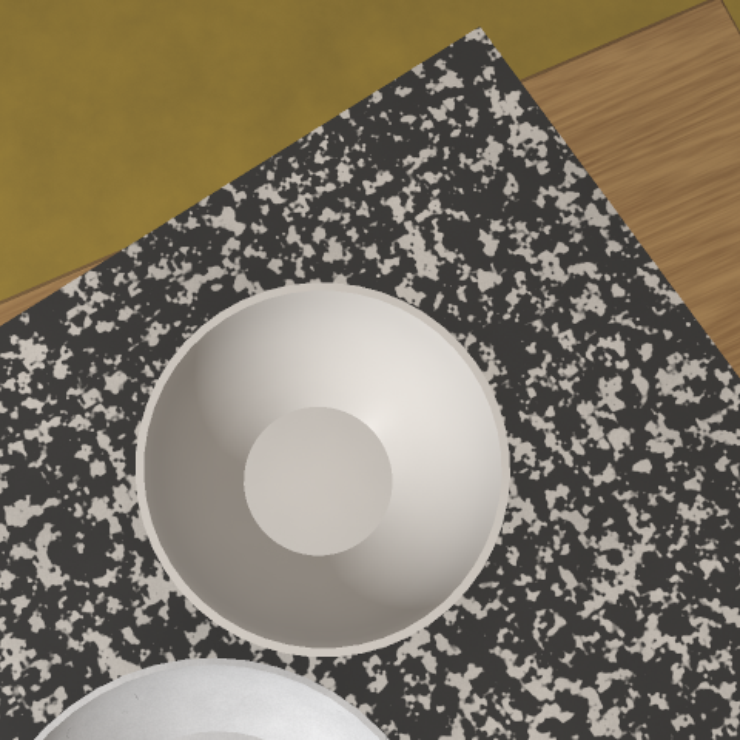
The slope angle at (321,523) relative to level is 0 degrees.
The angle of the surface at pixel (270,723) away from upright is 47 degrees.
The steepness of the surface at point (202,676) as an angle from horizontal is 61 degrees.
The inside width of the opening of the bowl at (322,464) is 10.6 cm.
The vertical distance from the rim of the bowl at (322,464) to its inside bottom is 5.7 cm.
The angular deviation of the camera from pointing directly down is 11 degrees.
